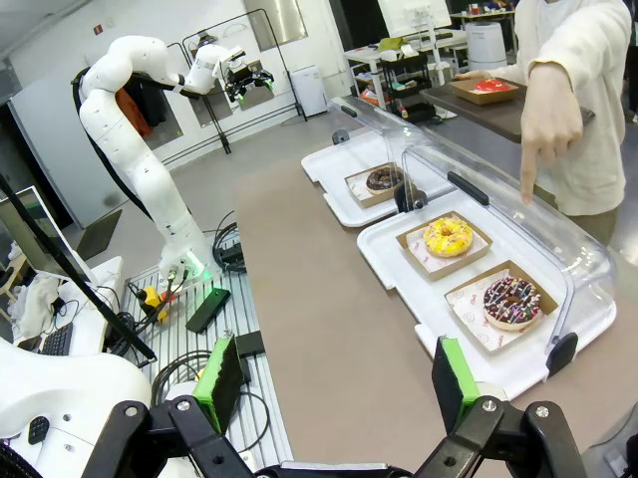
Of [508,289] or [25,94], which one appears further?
[25,94]

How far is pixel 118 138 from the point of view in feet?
2.718

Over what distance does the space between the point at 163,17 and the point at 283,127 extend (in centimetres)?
200.1

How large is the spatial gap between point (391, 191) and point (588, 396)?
2.019 feet

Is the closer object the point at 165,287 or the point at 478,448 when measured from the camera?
the point at 478,448

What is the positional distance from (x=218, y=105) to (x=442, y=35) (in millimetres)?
2668

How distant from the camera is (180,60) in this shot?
354.6cm

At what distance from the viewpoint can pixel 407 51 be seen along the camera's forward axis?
273.0cm

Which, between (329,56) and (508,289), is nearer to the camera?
(508,289)

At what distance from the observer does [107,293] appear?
1.073 meters

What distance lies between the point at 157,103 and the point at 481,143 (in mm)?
3572

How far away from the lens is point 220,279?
1.063 metres

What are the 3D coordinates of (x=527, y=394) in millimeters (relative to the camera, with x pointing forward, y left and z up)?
(409, -285, -203)

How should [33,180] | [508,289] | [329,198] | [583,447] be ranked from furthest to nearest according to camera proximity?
1. [33,180]
2. [329,198]
3. [508,289]
4. [583,447]

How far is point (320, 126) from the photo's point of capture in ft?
12.529

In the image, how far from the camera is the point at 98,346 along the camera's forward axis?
2.956 feet

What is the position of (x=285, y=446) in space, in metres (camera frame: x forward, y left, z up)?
(0.608, 0.065, -0.376)

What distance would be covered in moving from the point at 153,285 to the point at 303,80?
3583 millimetres

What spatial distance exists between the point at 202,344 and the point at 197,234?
36.1 centimetres

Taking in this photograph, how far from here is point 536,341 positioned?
45.5 centimetres

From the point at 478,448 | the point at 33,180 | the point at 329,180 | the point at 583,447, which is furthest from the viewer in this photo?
the point at 33,180

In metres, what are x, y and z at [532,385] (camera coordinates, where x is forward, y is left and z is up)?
(0.417, -0.297, -0.193)

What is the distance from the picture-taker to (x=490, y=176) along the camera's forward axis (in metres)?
0.505
